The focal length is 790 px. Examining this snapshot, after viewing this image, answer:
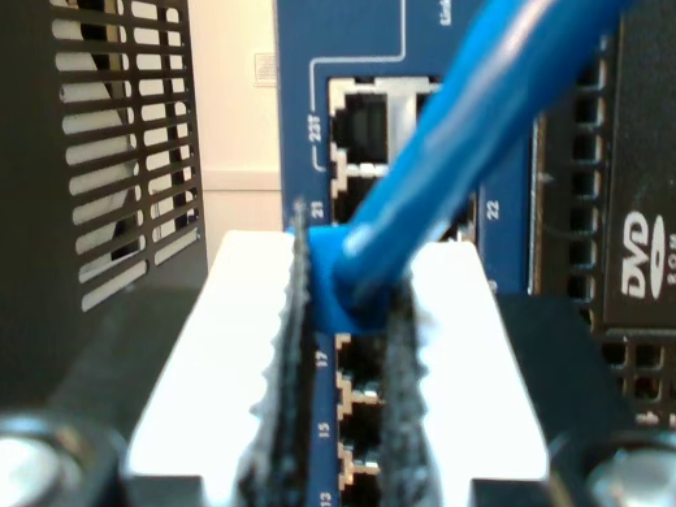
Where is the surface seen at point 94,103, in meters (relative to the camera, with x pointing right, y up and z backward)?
(-0.121, 0.075, -0.402)

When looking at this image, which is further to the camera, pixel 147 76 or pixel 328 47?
pixel 147 76

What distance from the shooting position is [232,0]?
226.3cm

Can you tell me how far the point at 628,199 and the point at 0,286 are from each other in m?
0.276

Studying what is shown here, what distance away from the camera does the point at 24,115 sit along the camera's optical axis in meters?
0.340

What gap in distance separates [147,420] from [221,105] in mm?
2321

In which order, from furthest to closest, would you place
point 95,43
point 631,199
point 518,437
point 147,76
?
point 147,76 → point 95,43 → point 631,199 → point 518,437

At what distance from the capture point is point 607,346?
5.09 inches

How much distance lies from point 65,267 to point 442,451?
34.0cm

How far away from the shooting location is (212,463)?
6.5 centimetres

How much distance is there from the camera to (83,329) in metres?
0.396

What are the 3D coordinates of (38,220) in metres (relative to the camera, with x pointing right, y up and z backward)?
(-0.130, 0.014, -0.353)

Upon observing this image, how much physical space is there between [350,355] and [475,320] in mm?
65

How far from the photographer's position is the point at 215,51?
2.302 meters

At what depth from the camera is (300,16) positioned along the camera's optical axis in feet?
0.436

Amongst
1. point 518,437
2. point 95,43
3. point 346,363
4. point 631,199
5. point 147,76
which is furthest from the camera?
point 147,76

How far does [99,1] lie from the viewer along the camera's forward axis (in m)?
0.407

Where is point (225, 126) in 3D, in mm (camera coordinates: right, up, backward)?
(-326, 369, -2325)

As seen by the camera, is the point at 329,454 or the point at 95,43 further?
the point at 95,43

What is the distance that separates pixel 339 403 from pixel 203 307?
0.215 ft

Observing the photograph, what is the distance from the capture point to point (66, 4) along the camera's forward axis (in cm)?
37.2

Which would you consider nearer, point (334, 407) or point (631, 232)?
point (631, 232)

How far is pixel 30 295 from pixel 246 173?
1987 mm
